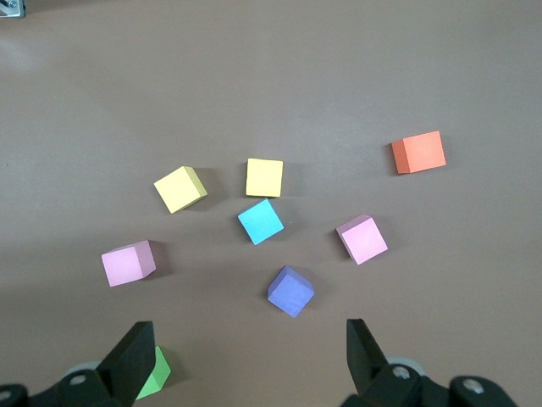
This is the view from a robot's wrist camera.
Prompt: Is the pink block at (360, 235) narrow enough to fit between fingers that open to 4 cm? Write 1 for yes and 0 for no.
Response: 0

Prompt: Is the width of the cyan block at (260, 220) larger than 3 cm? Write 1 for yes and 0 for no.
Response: 1

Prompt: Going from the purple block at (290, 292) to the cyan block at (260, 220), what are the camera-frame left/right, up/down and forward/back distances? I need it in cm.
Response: Left by 5.3 cm / up by 12.5 cm / back by 1.2 cm

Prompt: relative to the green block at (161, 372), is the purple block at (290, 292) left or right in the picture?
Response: Right

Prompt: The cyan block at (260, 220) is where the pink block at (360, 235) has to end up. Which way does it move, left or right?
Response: Left

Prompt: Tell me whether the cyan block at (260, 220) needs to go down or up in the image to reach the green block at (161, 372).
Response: Down

